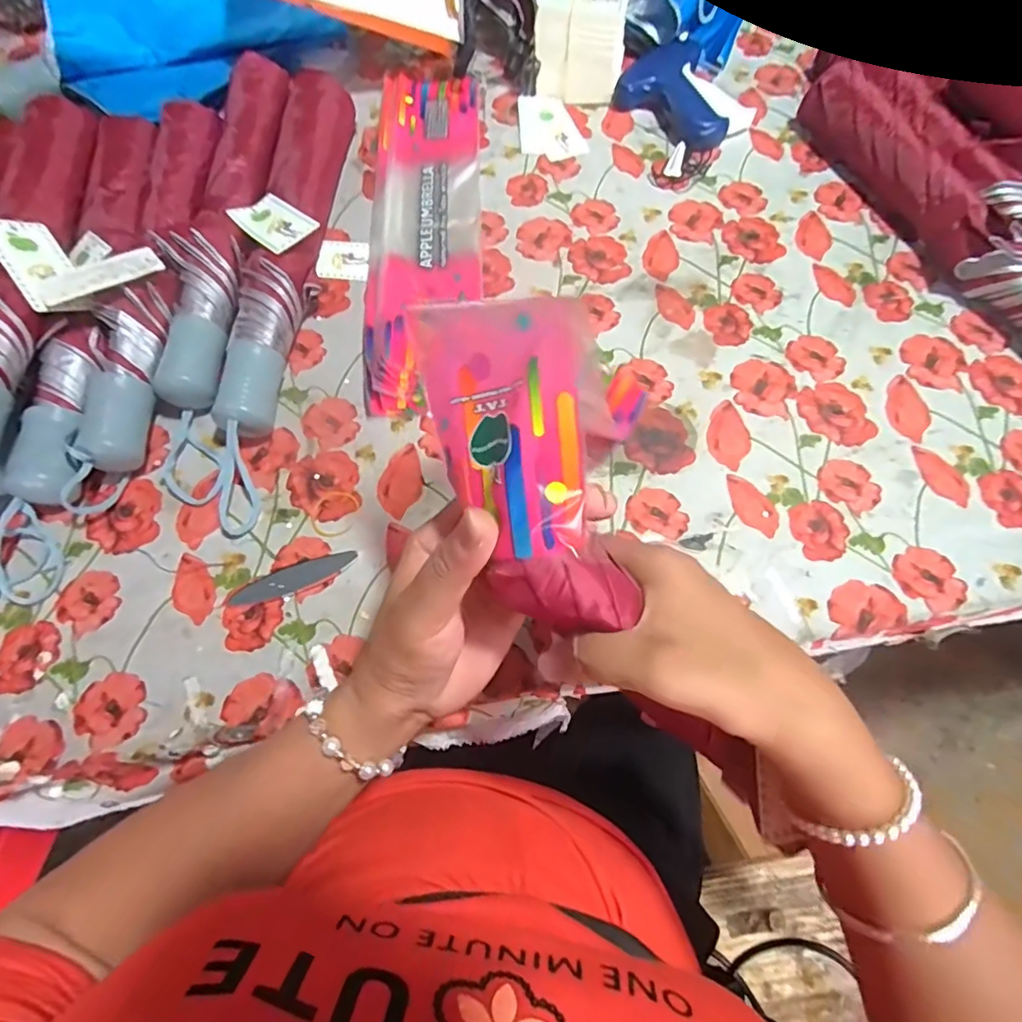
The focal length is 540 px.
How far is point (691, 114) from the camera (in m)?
0.496
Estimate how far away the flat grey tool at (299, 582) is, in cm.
34.0
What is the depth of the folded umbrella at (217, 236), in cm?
43.3
